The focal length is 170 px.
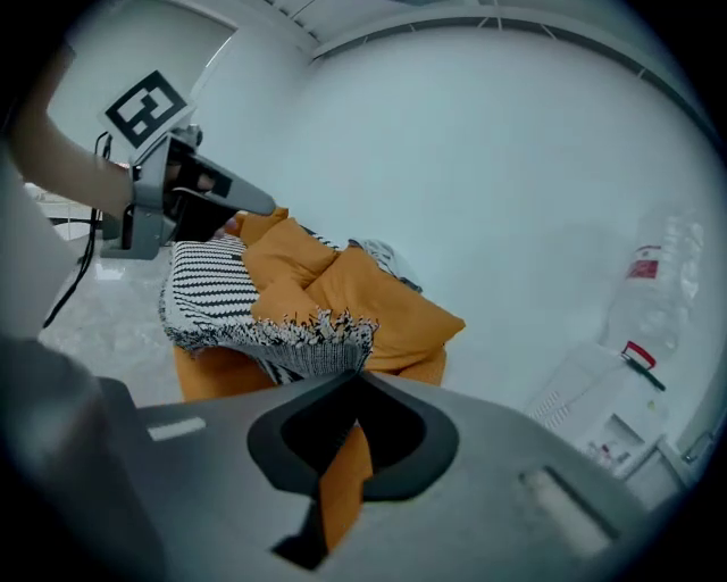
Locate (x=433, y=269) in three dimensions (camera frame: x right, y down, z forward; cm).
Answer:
(25.7, -6.7, 58.5)

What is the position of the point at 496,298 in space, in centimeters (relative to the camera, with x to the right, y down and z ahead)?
(43.7, 3.2, 46.9)

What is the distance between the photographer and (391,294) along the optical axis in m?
0.480

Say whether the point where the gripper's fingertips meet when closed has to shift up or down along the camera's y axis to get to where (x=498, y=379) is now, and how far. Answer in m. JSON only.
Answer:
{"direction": "down", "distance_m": 0.250}

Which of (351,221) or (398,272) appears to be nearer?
(398,272)

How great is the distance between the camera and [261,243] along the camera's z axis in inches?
28.95

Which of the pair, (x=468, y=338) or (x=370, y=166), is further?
(x=370, y=166)

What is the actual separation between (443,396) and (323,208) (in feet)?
3.253

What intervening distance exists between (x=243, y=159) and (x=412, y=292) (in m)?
2.088

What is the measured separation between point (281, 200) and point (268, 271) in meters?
0.820

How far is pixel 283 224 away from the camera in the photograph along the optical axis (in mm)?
813

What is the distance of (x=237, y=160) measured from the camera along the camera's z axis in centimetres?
128.1

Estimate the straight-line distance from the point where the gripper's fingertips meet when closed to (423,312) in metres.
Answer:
0.374

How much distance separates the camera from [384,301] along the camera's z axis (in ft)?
1.563

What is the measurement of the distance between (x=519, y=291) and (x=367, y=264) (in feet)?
1.666

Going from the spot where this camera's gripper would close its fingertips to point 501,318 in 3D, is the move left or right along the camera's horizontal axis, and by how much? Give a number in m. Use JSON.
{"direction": "right", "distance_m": 0.457}

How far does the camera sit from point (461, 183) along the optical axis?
520 millimetres

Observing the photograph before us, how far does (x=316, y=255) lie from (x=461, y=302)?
56.0cm

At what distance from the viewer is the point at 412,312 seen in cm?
44.1

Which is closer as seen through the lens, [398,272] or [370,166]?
[398,272]

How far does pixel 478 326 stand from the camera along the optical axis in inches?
19.57

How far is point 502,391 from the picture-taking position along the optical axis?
43.2cm

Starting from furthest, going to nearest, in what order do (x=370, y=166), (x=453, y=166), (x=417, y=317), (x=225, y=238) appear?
(x=225, y=238) > (x=370, y=166) > (x=453, y=166) > (x=417, y=317)

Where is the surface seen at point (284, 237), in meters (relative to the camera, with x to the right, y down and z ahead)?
(-0.346, -0.233, 0.720)

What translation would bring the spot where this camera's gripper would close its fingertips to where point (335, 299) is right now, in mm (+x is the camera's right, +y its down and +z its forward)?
(-75, -18, 434)

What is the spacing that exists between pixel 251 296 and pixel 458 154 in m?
0.952

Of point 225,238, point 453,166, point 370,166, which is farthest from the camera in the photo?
point 225,238
